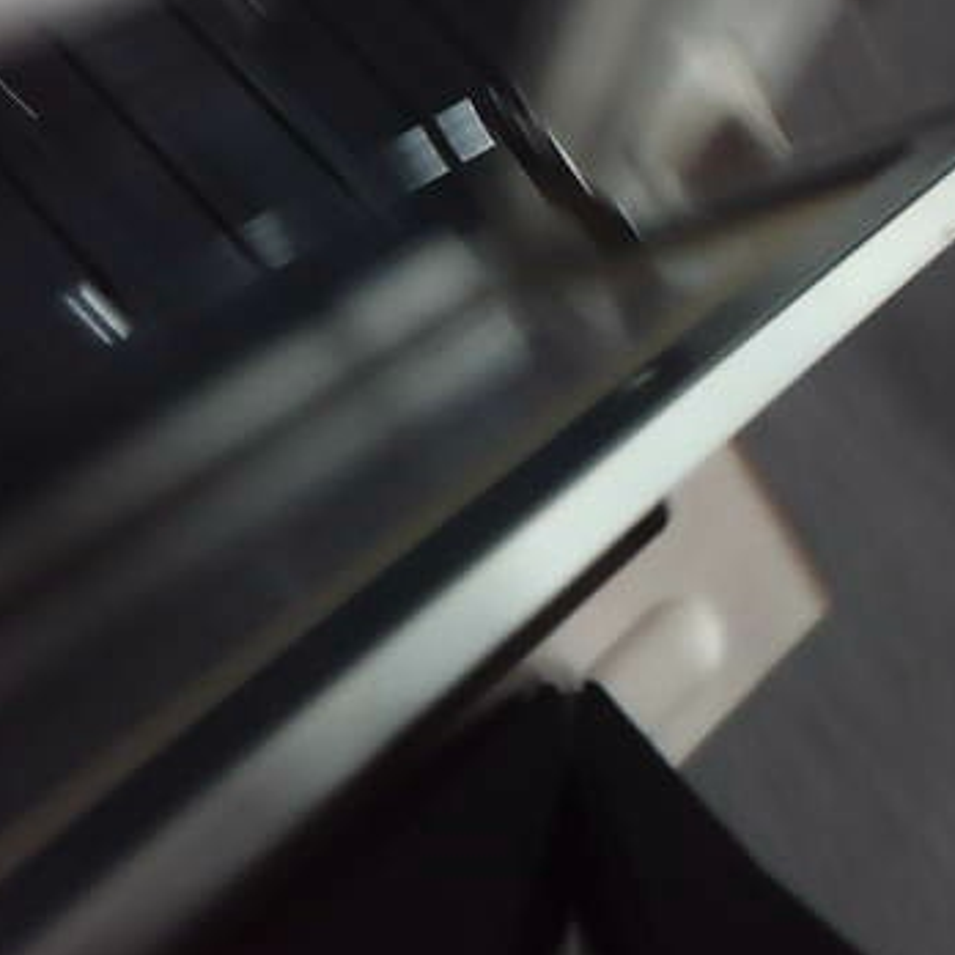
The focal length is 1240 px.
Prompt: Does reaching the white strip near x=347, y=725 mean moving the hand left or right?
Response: Left

